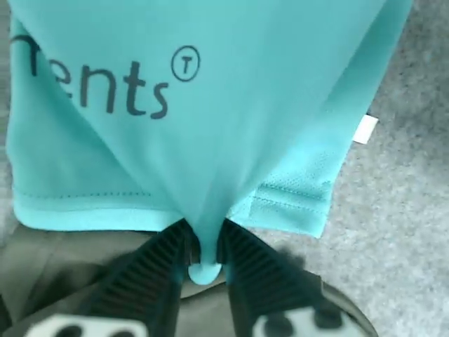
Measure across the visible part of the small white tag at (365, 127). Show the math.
Actual size ≈ 1.4 cm
Endpoints: (358, 142), (371, 116)
Apparent size = √((371 − 358)² + (142 − 116)²) = 29 px
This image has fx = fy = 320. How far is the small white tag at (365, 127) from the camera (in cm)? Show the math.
Distance from the camera = focal length × actual size ÷ apparent size = 320 × 1.4 ÷ 29 = 15.4 cm
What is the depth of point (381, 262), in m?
0.197
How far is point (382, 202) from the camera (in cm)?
17.9
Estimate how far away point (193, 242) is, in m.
0.123
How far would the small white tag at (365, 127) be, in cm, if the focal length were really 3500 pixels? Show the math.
Distance from the camera = focal length × actual size ÷ apparent size = 3500 × 1.4 ÷ 29 = 169.0 cm
